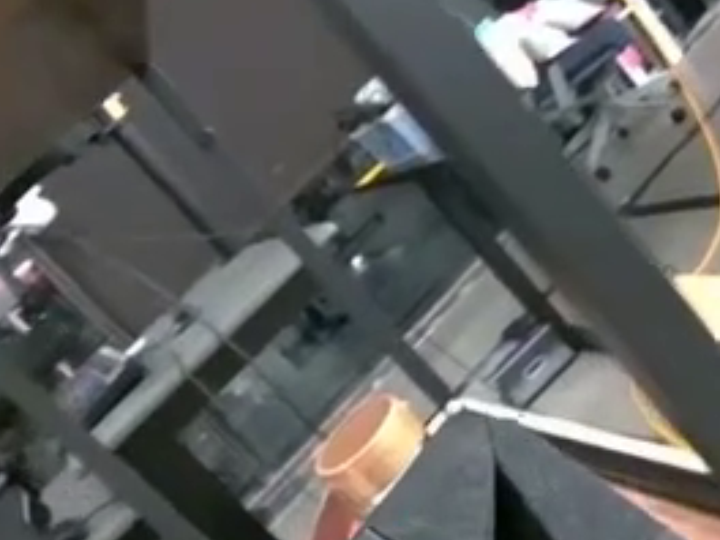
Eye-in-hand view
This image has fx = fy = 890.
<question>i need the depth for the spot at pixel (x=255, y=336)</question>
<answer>113.2 cm</answer>
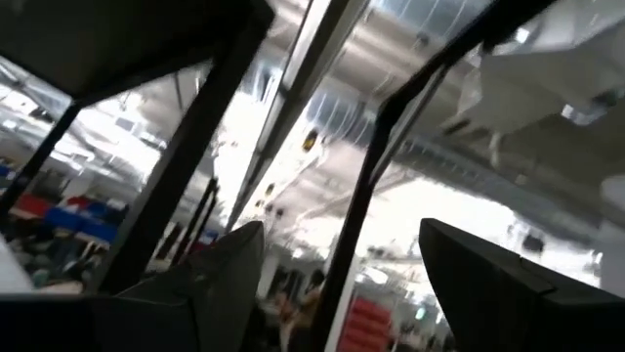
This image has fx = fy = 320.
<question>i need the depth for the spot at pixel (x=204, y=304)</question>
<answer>5.9 cm</answer>
